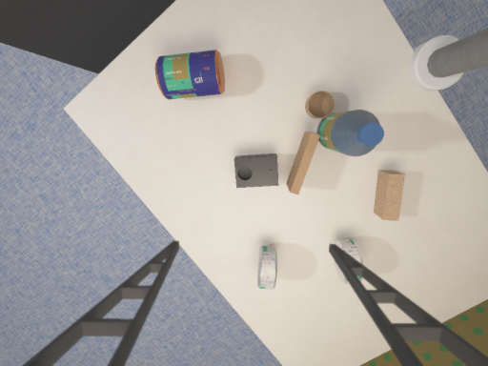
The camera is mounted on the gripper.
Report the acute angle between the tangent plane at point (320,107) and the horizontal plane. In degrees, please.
0°
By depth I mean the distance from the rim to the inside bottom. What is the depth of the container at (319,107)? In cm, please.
2.7 centimeters
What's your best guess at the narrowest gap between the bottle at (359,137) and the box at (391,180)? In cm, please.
8.4 centimeters
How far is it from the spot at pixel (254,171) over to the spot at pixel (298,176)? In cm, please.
8.6 centimeters
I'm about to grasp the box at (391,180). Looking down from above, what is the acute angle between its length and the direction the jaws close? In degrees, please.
88°
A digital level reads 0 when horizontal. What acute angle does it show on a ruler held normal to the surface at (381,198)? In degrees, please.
1°
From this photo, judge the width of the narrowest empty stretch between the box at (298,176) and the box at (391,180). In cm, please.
14.9 centimeters
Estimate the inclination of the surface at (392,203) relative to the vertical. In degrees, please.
90°
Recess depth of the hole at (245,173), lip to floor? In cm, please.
2.2 centimeters
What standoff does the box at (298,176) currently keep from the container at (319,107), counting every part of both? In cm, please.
2.8 centimeters
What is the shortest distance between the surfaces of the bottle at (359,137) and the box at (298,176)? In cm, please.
0.8 centimeters
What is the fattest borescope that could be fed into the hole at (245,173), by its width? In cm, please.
2.7 centimeters
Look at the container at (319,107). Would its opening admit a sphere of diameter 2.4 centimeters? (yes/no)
yes
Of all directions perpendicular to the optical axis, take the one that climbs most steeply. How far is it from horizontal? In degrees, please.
13°
